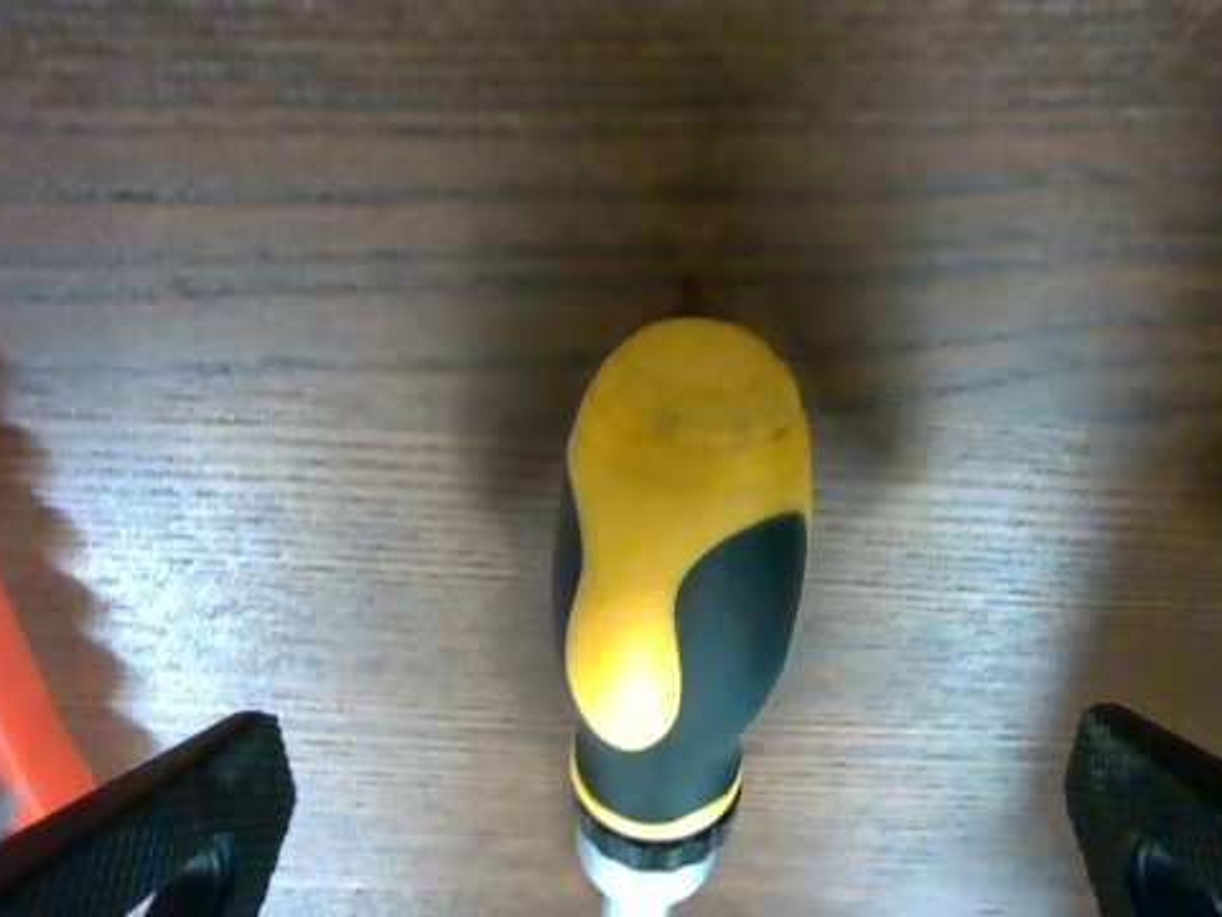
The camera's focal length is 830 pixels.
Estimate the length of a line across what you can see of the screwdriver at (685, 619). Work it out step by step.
Physical span ≈ 2.6 cm
Edges: (555, 602), (790, 634)
Apparent span = sqrt((790 - 555)^2 + (634 - 602)^2) = 237 px
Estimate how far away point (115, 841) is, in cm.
6.7
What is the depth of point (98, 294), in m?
0.102
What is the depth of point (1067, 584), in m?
0.121
